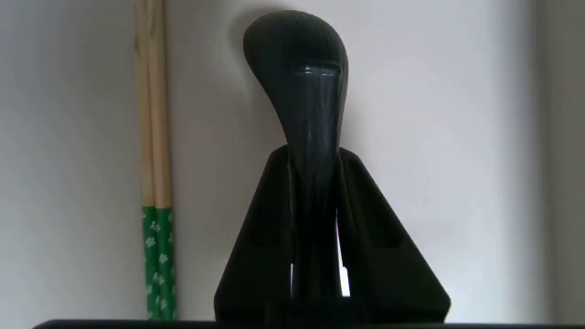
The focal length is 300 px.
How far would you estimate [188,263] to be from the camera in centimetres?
16.7

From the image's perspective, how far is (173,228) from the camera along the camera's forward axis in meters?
0.163

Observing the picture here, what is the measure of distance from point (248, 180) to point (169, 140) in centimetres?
4.7

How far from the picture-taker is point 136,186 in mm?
159

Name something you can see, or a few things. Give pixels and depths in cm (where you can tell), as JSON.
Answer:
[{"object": "chopsticks", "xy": [153, 136], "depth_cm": 15.3}, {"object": "black spoon", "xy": [296, 64]}]

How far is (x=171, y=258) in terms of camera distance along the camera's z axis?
0.160 m

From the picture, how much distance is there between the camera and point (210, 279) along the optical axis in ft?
0.560

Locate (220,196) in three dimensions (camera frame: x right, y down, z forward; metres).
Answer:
(-0.039, 0.019, 0.165)

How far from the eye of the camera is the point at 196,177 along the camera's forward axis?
0.162 meters

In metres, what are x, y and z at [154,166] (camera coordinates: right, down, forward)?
(-0.071, 0.002, 0.155)

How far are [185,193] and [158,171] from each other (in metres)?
0.018

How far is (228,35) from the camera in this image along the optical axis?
0.481 feet

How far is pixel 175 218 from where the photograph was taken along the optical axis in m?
0.163

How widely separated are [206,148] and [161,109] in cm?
3.0
